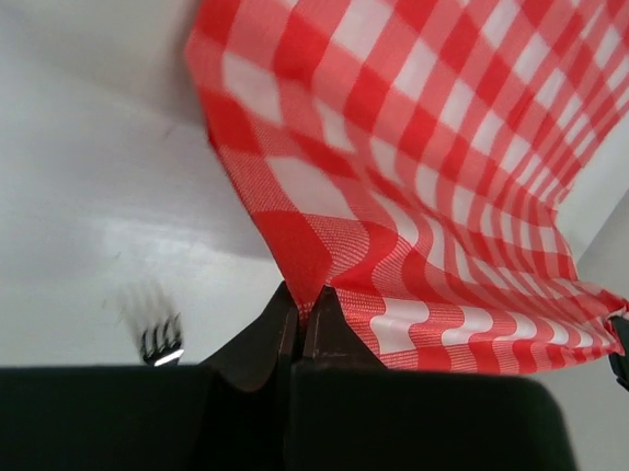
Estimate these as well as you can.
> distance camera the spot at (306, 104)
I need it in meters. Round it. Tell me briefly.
Estimated at 0.22m.
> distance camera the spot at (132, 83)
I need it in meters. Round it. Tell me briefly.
Estimated at 0.18m.
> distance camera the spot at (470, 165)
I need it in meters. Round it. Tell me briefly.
Estimated at 0.35m.
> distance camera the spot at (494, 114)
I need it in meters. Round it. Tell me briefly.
Estimated at 0.34m.
